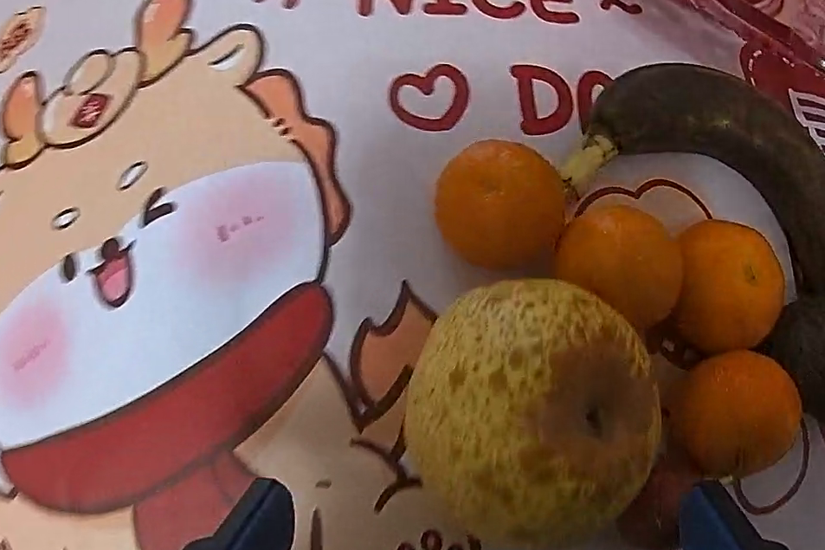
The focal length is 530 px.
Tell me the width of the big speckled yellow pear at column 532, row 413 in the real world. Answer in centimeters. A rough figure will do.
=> 6
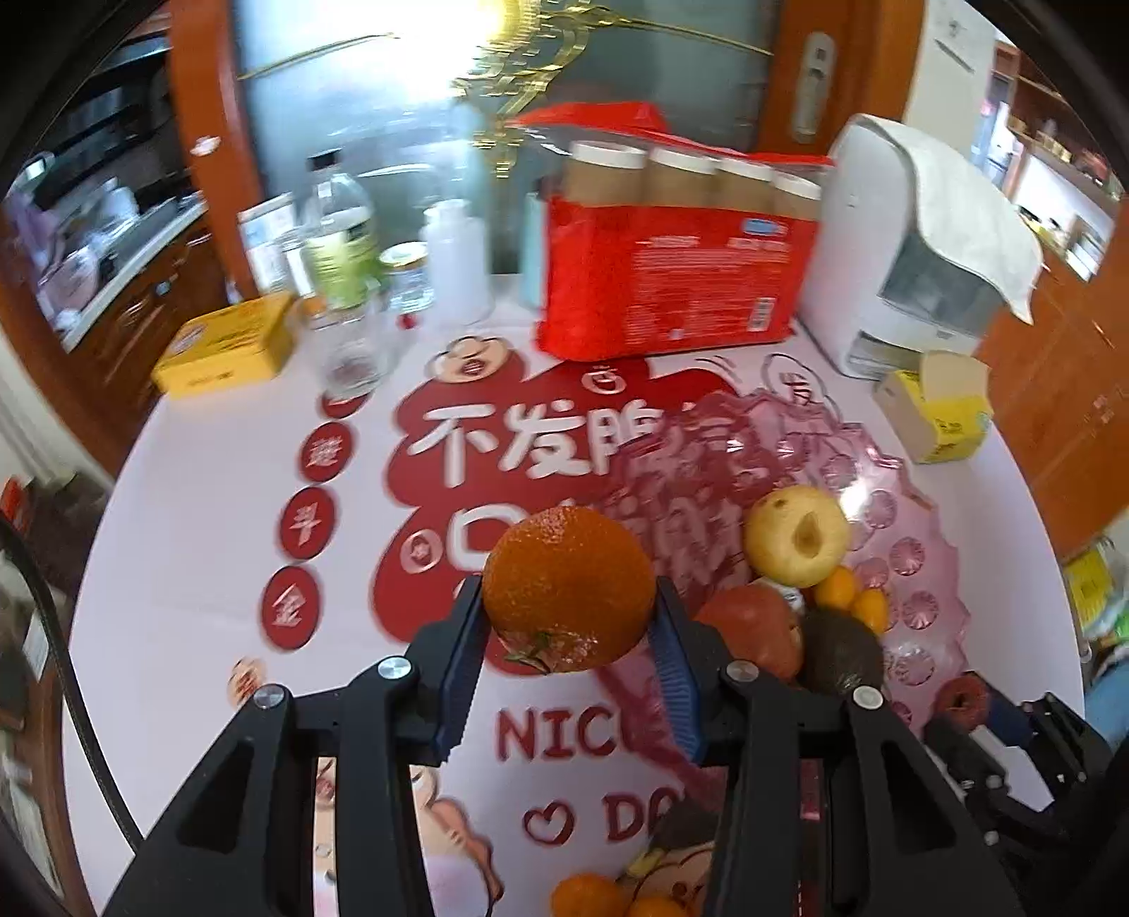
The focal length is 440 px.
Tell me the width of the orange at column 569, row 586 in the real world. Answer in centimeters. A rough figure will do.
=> 4
